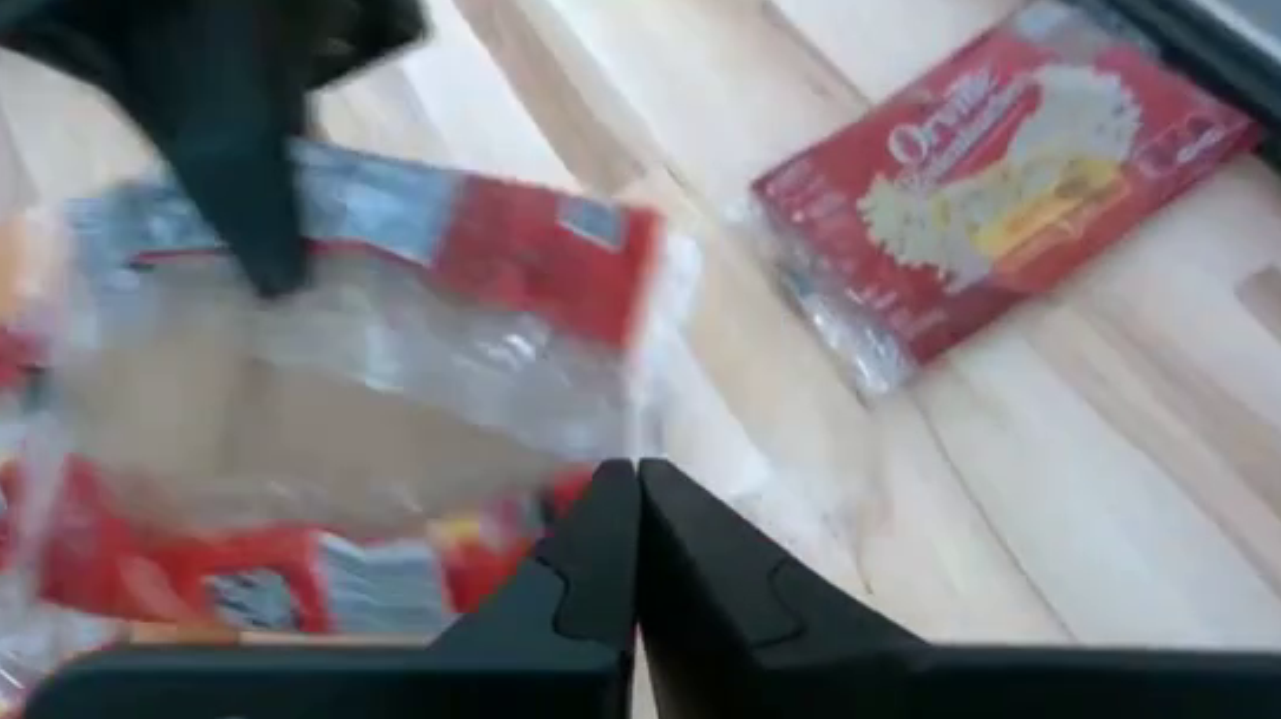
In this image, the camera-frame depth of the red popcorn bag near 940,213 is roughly 31.3cm.
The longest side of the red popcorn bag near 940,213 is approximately 17.4cm.
